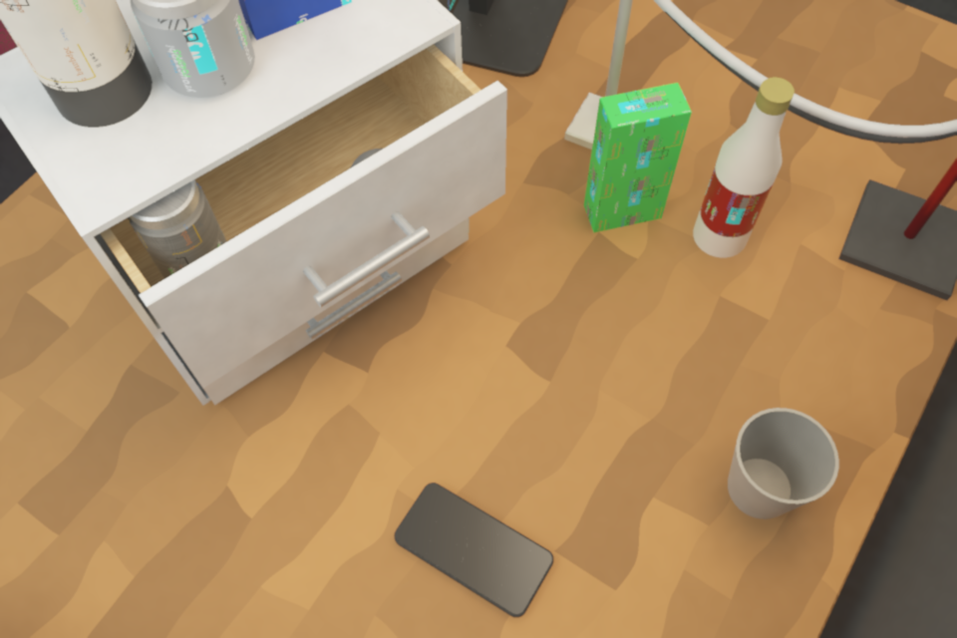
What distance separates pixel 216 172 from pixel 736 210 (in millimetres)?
516

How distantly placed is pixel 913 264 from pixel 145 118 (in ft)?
2.561

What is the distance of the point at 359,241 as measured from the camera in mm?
741

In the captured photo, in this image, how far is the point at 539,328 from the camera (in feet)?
3.122

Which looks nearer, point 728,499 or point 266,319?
point 266,319

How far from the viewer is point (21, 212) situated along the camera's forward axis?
3.394 ft

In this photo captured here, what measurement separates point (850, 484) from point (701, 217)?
0.312 m

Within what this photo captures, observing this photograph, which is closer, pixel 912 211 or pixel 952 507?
pixel 952 507

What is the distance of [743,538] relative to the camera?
2.759ft

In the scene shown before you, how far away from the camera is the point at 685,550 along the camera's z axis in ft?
2.745

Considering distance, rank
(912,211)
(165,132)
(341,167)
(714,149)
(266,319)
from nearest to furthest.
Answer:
1. (165,132)
2. (266,319)
3. (341,167)
4. (912,211)
5. (714,149)

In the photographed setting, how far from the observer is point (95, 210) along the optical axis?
0.656 m

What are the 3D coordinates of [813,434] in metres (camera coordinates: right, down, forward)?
(0.301, 0.103, 0.805)

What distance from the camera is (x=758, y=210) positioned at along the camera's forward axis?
924mm

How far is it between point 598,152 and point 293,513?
470 millimetres

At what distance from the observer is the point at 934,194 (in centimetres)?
91.6

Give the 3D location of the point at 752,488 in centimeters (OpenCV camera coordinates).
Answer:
(23.7, 14.7, 77.9)
